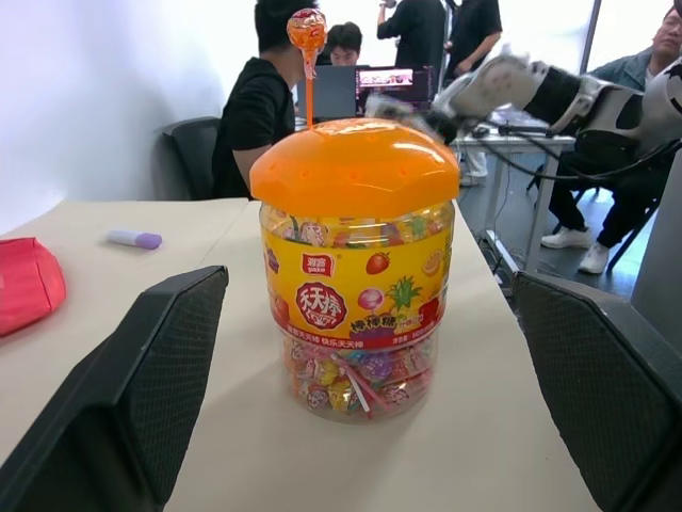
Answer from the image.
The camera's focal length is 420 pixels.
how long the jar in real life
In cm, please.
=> 19.5 cm
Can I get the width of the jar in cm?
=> 11.3 cm
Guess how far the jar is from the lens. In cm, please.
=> 20.8 cm
